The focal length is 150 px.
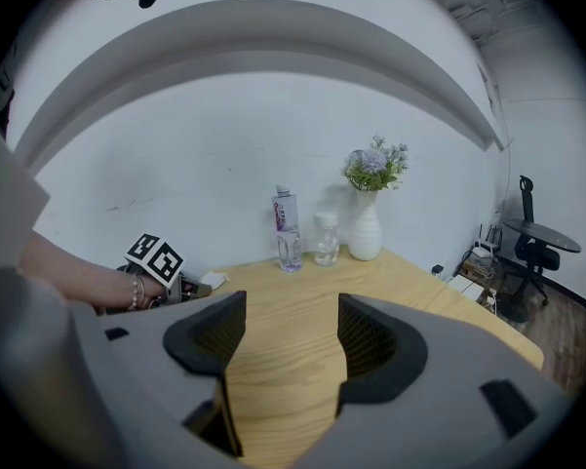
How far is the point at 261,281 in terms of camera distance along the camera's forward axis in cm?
37.3

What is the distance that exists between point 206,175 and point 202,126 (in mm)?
143

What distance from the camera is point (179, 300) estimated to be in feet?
0.776

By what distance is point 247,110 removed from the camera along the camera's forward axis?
12.86 inches

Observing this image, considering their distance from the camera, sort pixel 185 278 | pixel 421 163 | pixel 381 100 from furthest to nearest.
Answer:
pixel 421 163
pixel 381 100
pixel 185 278

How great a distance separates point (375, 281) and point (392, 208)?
14.42 inches

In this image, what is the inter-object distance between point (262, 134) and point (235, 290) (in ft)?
1.397

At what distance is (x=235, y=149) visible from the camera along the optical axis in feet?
1.172

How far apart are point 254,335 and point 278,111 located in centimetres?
54.5

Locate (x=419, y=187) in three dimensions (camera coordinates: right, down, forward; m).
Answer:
(0.591, -0.210, 0.538)

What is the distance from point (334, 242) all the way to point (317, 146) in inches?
11.47

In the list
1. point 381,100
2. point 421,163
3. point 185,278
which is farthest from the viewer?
point 421,163

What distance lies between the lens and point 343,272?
0.374 m

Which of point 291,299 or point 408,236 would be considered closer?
point 291,299

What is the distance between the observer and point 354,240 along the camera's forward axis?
0.403 metres

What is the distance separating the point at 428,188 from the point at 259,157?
788 mm

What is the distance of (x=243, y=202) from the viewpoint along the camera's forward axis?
40.6cm

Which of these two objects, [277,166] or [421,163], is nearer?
[277,166]

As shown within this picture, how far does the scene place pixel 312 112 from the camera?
364 mm

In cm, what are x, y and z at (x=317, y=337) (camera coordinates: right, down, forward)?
(4.0, 17.0, 21.5)

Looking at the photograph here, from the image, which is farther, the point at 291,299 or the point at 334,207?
the point at 334,207

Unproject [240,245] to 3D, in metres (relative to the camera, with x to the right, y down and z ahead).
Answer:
(-0.162, 0.034, 0.440)

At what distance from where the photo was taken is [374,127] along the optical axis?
16.35 inches
